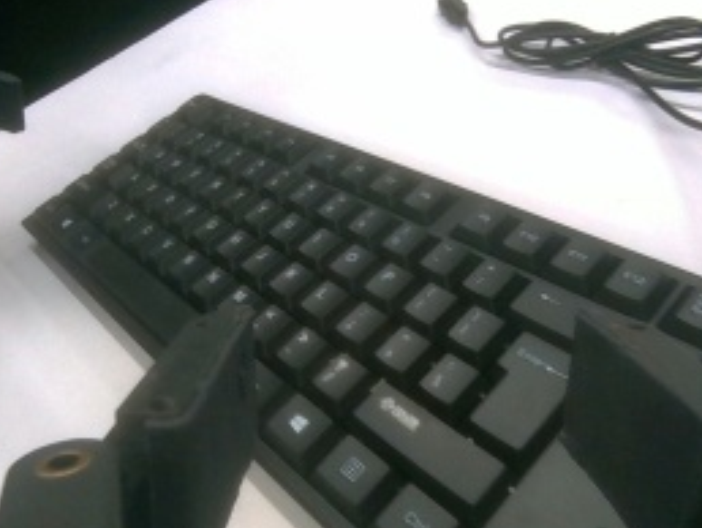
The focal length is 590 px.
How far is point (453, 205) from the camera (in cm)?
22.7
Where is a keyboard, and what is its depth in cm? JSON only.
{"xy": [417, 287], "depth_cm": 20.2}
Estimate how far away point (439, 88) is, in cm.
31.7
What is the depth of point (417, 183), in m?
0.240
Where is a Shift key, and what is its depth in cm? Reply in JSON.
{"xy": [453, 466], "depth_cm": 15.3}
